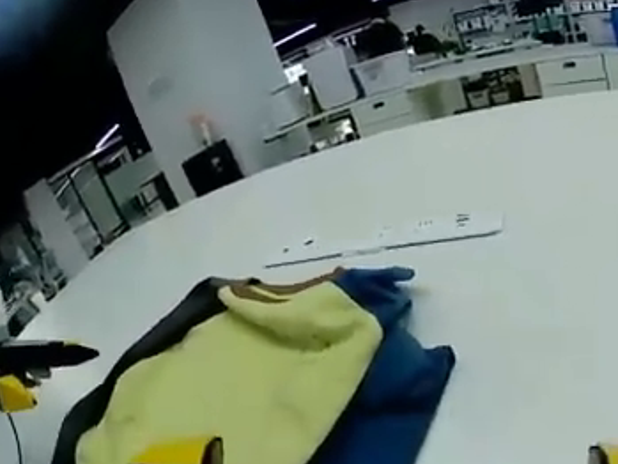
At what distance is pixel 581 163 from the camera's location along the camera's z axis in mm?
360

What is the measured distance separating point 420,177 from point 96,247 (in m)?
5.861

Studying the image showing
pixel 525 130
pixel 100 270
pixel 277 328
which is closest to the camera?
pixel 277 328

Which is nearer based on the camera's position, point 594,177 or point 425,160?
point 594,177

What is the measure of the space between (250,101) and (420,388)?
299.2 centimetres

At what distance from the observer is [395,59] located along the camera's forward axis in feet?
7.014

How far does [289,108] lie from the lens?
2.514m

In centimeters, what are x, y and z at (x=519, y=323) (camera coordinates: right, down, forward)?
(13.5, 5.9, 20.9)

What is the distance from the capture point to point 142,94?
9.536 ft

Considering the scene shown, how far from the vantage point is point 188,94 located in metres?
2.699

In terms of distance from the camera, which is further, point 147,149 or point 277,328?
point 147,149

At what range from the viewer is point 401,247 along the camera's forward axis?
0.375 meters

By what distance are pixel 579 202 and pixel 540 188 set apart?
0.061 metres

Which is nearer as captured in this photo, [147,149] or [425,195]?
[425,195]

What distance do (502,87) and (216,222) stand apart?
430.2 centimetres

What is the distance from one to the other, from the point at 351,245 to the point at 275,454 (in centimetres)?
26.5

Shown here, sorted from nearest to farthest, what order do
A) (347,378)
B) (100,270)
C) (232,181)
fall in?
1. (347,378)
2. (100,270)
3. (232,181)

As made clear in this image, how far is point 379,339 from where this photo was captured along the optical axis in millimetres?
228

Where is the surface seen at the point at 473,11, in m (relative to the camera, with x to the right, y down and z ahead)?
(2.363, -3.643, 4.808)

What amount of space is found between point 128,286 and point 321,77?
1944mm

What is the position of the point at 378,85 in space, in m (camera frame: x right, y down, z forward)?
(0.391, -0.921, 2.185)

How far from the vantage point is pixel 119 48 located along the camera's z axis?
9.277 ft

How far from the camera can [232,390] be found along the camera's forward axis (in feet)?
0.930
